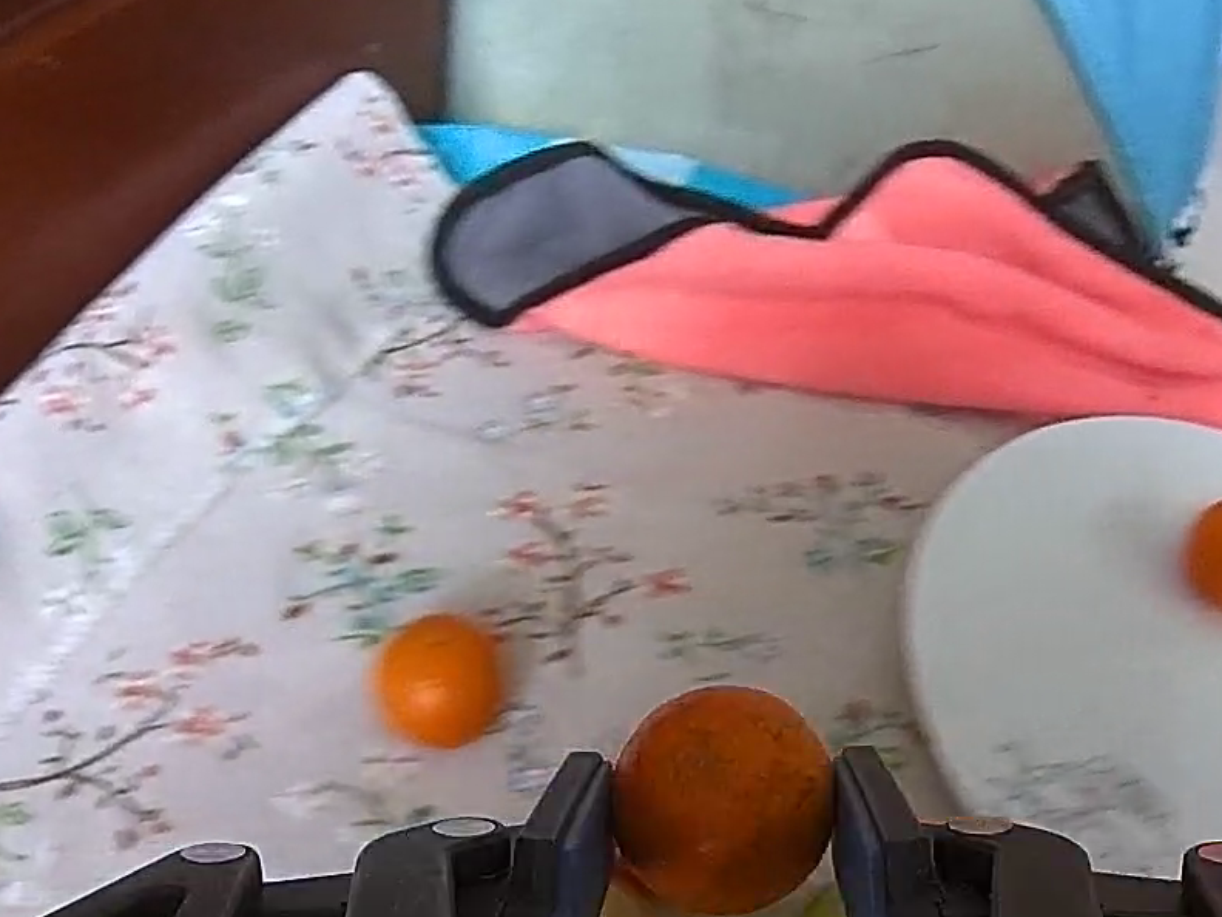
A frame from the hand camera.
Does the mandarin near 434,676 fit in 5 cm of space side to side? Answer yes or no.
yes

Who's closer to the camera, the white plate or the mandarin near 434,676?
the mandarin

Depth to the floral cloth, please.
about 25.0 cm

